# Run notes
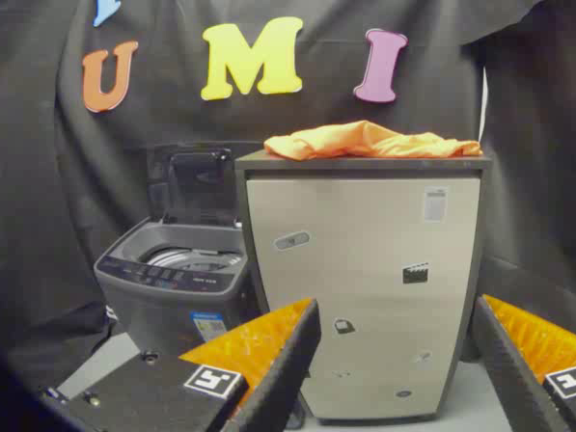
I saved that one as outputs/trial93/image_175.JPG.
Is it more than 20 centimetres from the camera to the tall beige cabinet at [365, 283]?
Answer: Yes.
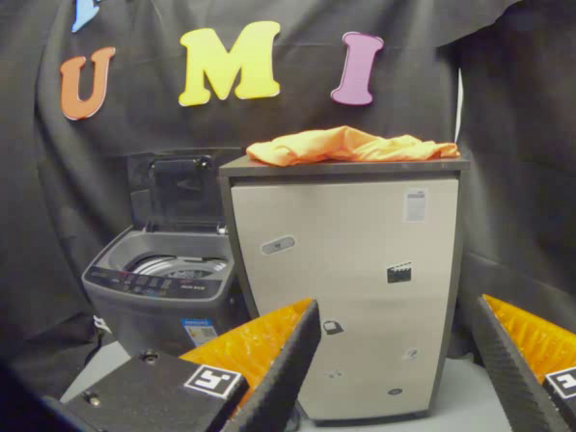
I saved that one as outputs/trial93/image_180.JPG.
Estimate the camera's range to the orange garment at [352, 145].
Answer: The camera sees the orange garment at [352, 145] at a depth of 44.5 centimetres.
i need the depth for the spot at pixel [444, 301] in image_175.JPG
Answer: The z-distance from the camera to the spot at pixel [444, 301] in image_175.JPG is 47.3 centimetres.
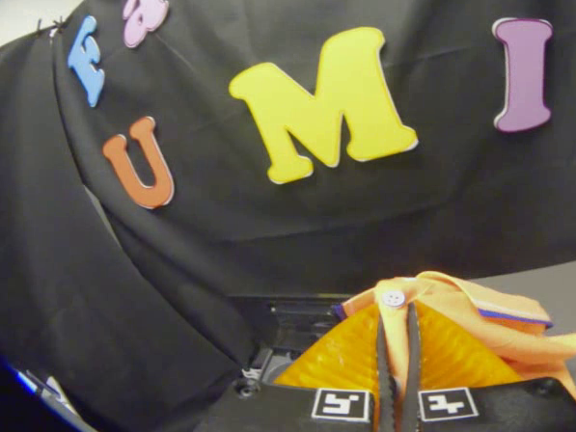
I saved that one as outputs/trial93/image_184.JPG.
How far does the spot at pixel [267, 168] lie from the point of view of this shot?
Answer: The spot at pixel [267, 168] is at a depth of 74.6 centimetres.
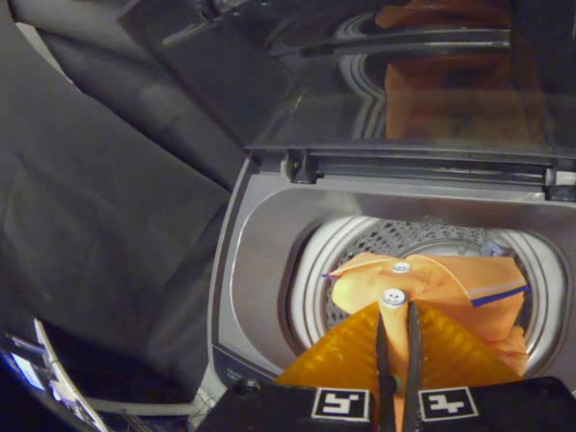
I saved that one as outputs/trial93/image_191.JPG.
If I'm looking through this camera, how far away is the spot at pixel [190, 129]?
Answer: The picture puts the spot at pixel [190, 129] at a depth of 86.4 centimetres.
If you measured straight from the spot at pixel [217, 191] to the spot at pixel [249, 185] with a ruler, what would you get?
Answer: The actual distance between the spot at pixel [217, 191] and the spot at pixel [249, 185] is close to 80.7 centimetres.
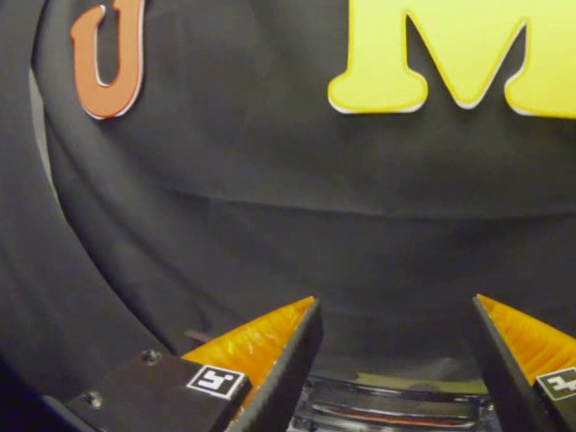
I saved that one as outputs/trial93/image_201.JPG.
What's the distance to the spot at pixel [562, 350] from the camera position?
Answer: Looking through the camera, the spot at pixel [562, 350] is about 6.8 centimetres away.
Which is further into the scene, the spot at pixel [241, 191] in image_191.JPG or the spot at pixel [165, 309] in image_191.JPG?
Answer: Between the spot at pixel [241, 191] in image_191.JPG and the spot at pixel [165, 309] in image_191.JPG, the greater distance from the camera belongs to the spot at pixel [165, 309] in image_191.JPG.
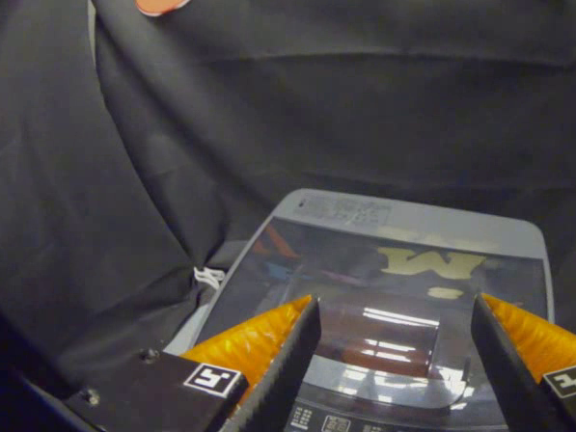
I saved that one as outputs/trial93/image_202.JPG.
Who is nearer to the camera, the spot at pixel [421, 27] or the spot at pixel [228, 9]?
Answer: Comparing how far the spot at pixel [421, 27] and the spot at pixel [228, 9] are from the camera, the nearer is the spot at pixel [421, 27].
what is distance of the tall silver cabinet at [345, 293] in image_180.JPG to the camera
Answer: The picture puts the tall silver cabinet at [345, 293] in image_180.JPG at a depth of 50.5 centimetres.
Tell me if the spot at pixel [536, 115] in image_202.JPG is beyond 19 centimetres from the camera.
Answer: Yes.
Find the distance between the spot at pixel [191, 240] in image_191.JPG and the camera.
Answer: Seen from the camera, the spot at pixel [191, 240] in image_191.JPG lies at a depth of 113.9 centimetres.
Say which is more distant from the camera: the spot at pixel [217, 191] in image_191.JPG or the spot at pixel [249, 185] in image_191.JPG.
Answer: Of the spot at pixel [217, 191] in image_191.JPG and the spot at pixel [249, 185] in image_191.JPG, the one farther from the camera is the spot at pixel [217, 191] in image_191.JPG.
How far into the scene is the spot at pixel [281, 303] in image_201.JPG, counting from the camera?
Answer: The distance between the lens and the spot at pixel [281, 303] in image_201.JPG is 67.0 centimetres.
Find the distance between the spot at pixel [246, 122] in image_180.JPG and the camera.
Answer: The distance between the lens and the spot at pixel [246, 122] in image_180.JPG is 102.7 centimetres.
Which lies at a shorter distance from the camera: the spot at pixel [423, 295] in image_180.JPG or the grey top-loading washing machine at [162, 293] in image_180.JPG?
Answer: In the comparison between the spot at pixel [423, 295] in image_180.JPG and the grey top-loading washing machine at [162, 293] in image_180.JPG, the closer to the camera is the spot at pixel [423, 295] in image_180.JPG.
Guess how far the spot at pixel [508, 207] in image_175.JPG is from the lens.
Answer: Looking through the camera, the spot at pixel [508, 207] in image_175.JPG is about 76.1 centimetres away.
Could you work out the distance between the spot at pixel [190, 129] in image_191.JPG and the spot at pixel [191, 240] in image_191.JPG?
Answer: The distance of the spot at pixel [190, 129] in image_191.JPG from the spot at pixel [191, 240] in image_191.JPG is about 47.6 centimetres.
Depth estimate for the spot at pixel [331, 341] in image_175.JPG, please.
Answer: From where the picture was taken, the spot at pixel [331, 341] in image_175.JPG is about 54.0 centimetres away.
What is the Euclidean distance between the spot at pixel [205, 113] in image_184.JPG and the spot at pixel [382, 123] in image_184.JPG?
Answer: The direct distance between the spot at pixel [205, 113] in image_184.JPG and the spot at pixel [382, 123] in image_184.JPG works out to 44.2 centimetres.
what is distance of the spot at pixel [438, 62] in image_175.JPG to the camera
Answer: The range from the camera to the spot at pixel [438, 62] in image_175.JPG is 82.3 centimetres.
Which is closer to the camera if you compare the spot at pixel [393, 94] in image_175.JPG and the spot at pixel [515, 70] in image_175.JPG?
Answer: Depth-wise, of the spot at pixel [393, 94] in image_175.JPG and the spot at pixel [515, 70] in image_175.JPG, the nearer is the spot at pixel [515, 70] in image_175.JPG.
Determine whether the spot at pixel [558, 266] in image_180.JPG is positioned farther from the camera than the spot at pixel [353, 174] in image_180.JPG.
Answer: Yes.
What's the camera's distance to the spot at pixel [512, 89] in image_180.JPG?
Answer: The depth of the spot at pixel [512, 89] in image_180.JPG is 58.0 centimetres.
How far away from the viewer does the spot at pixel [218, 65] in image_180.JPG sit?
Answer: The spot at pixel [218, 65] in image_180.JPG sits 95.2 centimetres from the camera.
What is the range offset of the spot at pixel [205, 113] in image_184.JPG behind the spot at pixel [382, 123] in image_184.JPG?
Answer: Seen from the camera, the spot at pixel [205, 113] in image_184.JPG lies further off than the spot at pixel [382, 123] in image_184.JPG by about 14.5 centimetres.
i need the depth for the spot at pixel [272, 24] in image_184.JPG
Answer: The camera sees the spot at pixel [272, 24] in image_184.JPG at a depth of 55.1 centimetres.
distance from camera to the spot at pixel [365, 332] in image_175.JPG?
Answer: Seen from the camera, the spot at pixel [365, 332] in image_175.JPG lies at a depth of 52.0 centimetres.
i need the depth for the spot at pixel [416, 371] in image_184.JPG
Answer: The spot at pixel [416, 371] in image_184.JPG is at a depth of 8.4 centimetres.
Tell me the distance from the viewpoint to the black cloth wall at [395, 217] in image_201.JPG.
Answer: The black cloth wall at [395, 217] in image_201.JPG appears at a camera distance of 43.1 centimetres.
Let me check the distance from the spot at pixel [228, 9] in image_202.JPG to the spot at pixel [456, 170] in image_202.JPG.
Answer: Measured point to point, the spot at pixel [228, 9] in image_202.JPG and the spot at pixel [456, 170] in image_202.JPG are 64.7 centimetres apart.
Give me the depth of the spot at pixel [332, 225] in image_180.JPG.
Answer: The picture puts the spot at pixel [332, 225] in image_180.JPG at a depth of 46.4 centimetres.
